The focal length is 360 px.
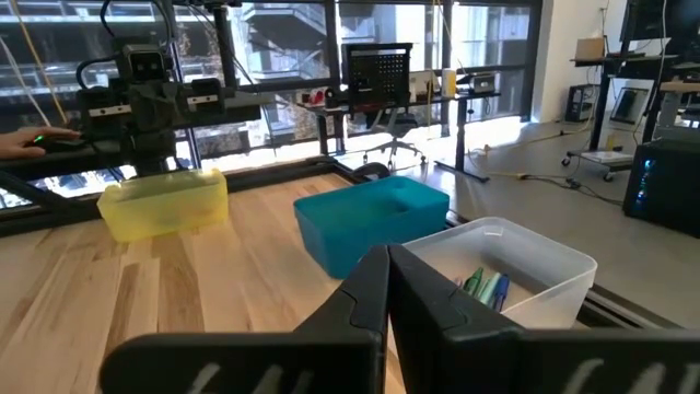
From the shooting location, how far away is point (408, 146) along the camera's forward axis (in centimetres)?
395.3

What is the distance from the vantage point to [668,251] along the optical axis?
2013 millimetres

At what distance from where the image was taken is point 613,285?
1.758 meters

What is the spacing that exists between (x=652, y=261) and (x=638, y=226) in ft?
1.537

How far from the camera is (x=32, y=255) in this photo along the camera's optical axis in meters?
0.513

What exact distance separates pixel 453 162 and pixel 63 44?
359.1cm

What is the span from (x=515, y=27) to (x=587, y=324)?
5.410m

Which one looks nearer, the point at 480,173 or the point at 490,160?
the point at 480,173

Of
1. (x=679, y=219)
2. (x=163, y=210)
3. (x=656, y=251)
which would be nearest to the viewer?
(x=163, y=210)

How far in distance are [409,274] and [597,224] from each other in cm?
278.6

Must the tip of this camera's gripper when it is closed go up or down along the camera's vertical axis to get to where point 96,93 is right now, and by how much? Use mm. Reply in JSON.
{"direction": "up", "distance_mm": 160}

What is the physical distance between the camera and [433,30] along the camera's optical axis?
4.251 meters

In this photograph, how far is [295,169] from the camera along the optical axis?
31.95 inches

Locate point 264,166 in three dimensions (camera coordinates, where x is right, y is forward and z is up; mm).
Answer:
(-215, 821, 72)

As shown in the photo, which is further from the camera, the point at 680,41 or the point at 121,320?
the point at 680,41

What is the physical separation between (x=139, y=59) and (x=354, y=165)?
1.498 feet

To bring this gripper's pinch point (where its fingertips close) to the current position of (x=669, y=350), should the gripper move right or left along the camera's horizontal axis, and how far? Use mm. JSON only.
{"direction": "right", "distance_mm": 20}

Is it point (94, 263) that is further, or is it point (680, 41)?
point (680, 41)

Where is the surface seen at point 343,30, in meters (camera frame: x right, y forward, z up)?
(-0.137, 3.791, 1.803)

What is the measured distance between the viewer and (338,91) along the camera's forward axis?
8.437 ft

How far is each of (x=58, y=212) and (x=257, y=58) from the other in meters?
3.295

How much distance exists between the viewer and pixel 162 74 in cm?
53.9

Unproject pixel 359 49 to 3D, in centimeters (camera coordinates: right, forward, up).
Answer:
(1.7, 232.8, 97.6)

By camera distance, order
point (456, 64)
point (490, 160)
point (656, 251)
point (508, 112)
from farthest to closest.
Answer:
1. point (508, 112)
2. point (456, 64)
3. point (490, 160)
4. point (656, 251)

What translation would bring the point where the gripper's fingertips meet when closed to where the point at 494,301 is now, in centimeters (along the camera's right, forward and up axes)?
(12.8, 24.3, -8.5)

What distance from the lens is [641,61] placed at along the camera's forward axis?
2.725 metres

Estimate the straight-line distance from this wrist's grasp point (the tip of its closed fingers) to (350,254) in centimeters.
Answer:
30.9
